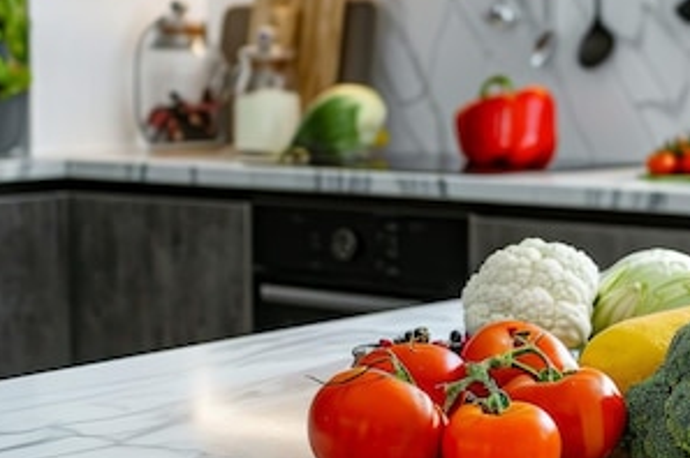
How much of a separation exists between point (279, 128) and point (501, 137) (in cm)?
69

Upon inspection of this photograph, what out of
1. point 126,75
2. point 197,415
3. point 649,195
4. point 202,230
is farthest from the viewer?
point 126,75

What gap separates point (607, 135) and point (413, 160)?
437 millimetres

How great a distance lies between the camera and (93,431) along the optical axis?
4.65 ft

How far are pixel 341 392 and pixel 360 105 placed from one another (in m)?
2.87

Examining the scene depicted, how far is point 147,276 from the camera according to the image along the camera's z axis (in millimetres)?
4073

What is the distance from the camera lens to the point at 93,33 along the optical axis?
459 centimetres

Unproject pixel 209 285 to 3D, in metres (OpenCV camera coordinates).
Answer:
(-0.29, 0.12, 3.96)

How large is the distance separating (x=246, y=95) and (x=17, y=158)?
0.55 meters

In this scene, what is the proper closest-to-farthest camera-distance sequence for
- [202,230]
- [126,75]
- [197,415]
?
[197,415] → [202,230] → [126,75]

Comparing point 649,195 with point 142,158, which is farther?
point 142,158

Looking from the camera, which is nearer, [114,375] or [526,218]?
[114,375]

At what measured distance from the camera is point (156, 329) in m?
4.09

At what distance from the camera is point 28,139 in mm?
4500

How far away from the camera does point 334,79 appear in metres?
4.47

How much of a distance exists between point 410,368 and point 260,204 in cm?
254

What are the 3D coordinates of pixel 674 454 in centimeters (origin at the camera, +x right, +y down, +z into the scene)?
(23, 16, 127)

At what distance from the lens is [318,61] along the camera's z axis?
14.7ft

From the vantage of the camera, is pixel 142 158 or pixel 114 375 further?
pixel 142 158

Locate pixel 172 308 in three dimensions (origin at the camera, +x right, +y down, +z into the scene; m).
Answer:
(-0.38, 0.17, 4.05)

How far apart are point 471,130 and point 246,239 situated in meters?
0.52

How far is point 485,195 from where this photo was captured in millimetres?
3476

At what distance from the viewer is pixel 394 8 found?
445 cm
